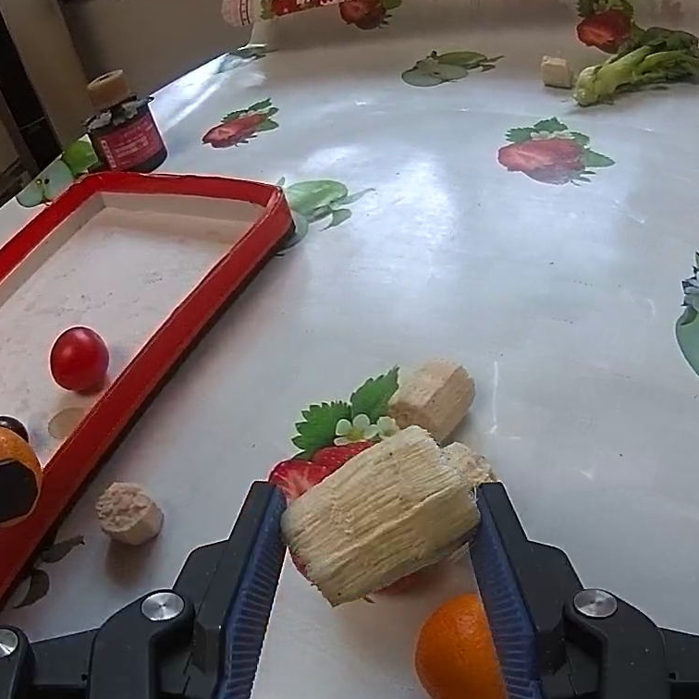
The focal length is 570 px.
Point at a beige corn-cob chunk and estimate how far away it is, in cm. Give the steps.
Pixel: (397, 505)
Endpoints: (305, 568), (456, 469)
Apparent size = √((456 − 305)² + (568 − 469)²) = 181 px
Real size ≈ 3.7 cm
Distance from the camera = focal length × real size ÷ apparent size = 570 × 3.7 ÷ 181 = 11.7 cm
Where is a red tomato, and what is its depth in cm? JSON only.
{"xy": [79, 354], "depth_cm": 25.3}
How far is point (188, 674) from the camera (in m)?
0.065
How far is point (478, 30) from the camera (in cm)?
51.4
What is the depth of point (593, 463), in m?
0.197
